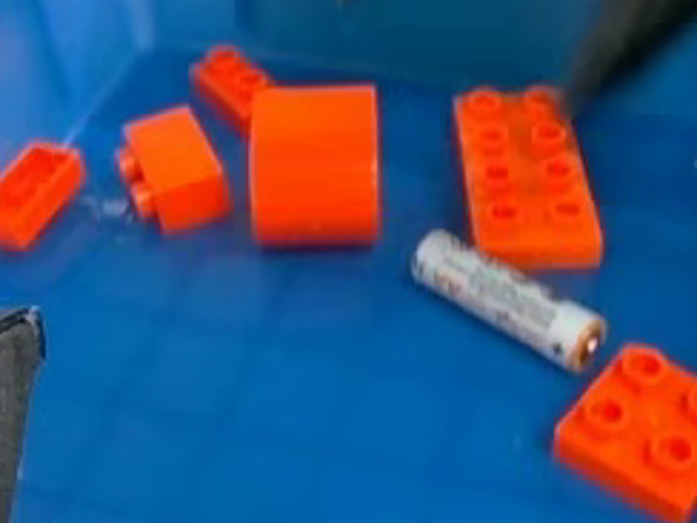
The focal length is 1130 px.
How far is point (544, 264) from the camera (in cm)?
26.8
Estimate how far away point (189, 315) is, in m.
0.267
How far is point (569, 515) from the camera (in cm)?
22.0
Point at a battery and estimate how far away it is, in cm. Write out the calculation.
Pixel: (492, 292)
Edge pixels: (417, 246), (598, 350)
Size in pixels = √((598 - 417)² + (350 - 246)²) = 209 px
True size ≈ 4.8 cm
Depth = focal length · true size / size in pixels = 1130 · 4.8 / 209 = 26.0 cm
